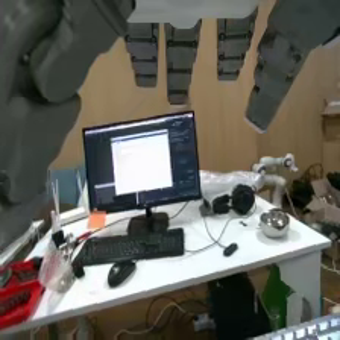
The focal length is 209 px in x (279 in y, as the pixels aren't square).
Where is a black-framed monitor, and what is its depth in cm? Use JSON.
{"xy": [144, 163], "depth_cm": 101.0}
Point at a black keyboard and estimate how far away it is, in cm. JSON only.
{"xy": [132, 246], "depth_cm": 85.7}
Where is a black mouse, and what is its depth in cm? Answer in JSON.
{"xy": [122, 273], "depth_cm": 69.9}
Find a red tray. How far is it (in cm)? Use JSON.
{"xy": [23, 299], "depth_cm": 64.0}
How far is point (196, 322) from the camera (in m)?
1.39
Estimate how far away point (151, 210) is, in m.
1.10
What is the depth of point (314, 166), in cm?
301.9
